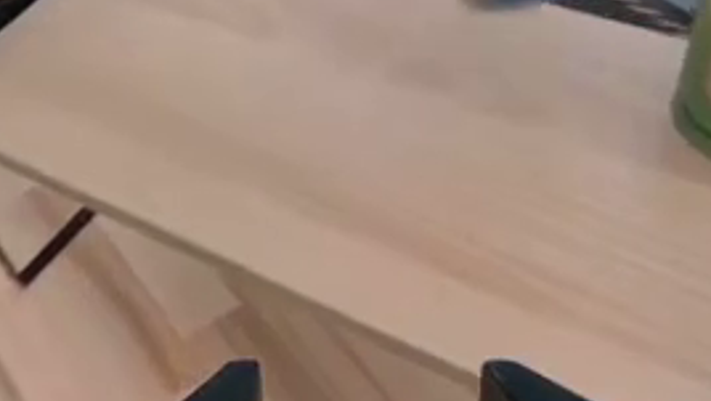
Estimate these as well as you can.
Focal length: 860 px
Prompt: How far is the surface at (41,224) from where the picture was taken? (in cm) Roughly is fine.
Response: That's 56 centimeters.

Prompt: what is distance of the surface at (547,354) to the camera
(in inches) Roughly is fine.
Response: I'd estimate 12 inches.

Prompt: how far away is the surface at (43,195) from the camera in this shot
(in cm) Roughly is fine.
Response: 58 centimeters or so.

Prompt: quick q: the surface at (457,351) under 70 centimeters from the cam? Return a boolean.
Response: true

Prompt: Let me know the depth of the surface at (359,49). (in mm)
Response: That's 418 millimeters.

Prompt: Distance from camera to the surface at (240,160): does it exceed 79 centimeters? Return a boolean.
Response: false

